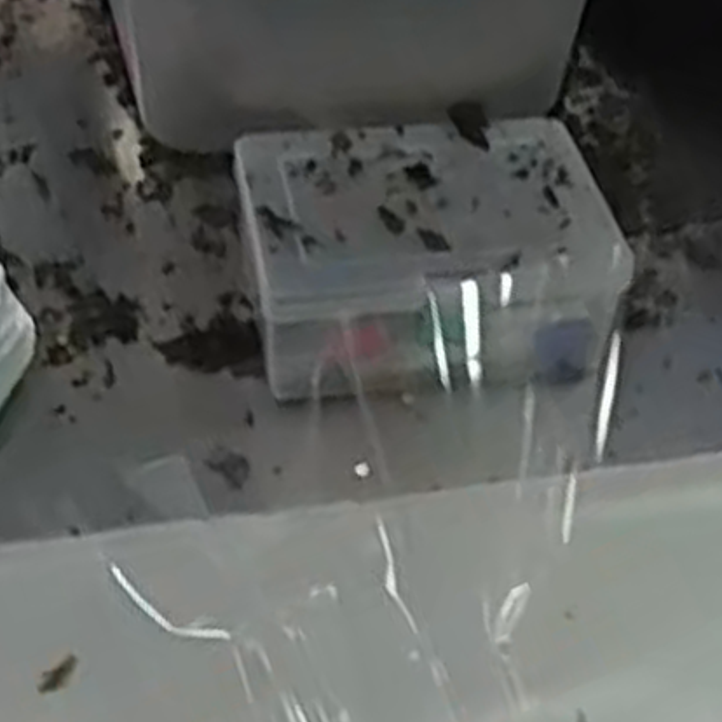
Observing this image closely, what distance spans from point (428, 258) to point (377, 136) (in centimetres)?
10.0

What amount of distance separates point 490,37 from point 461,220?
7.76 inches

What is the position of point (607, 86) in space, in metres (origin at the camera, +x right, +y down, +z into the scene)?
(0.165, -0.184, 0.891)

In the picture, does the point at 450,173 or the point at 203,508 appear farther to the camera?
the point at 450,173

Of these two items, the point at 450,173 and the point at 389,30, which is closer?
the point at 450,173

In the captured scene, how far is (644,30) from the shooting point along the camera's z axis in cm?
92.6

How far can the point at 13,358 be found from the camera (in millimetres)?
645

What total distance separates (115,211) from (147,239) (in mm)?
32

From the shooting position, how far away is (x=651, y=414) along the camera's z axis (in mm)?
681

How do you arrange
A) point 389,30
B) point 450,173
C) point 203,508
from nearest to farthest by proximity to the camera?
point 203,508 → point 450,173 → point 389,30

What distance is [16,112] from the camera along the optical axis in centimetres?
82.5

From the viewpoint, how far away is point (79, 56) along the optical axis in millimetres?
882

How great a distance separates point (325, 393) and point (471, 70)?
0.268 meters

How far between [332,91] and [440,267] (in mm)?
232

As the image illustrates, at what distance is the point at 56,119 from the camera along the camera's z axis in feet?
2.688

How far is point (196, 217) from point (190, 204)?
0.014 metres

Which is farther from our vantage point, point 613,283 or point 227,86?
point 227,86

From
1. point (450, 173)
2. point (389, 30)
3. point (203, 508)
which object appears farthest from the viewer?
point (389, 30)

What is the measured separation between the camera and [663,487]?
2.074 ft

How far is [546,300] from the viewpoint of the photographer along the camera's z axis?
2.176 ft

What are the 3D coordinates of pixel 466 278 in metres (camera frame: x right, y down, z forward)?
(0.049, -0.039, 0.628)

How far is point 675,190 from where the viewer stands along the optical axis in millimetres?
810

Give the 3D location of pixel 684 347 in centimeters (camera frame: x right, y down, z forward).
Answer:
(17.0, -0.7, 70.6)
